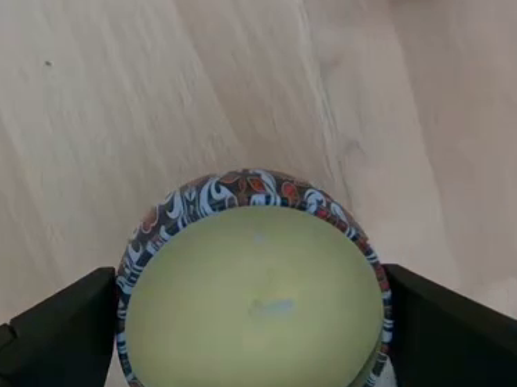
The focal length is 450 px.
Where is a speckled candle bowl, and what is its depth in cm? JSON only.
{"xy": [255, 336], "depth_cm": 9.2}
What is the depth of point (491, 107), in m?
0.257
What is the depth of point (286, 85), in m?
0.119
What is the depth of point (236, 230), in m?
0.087
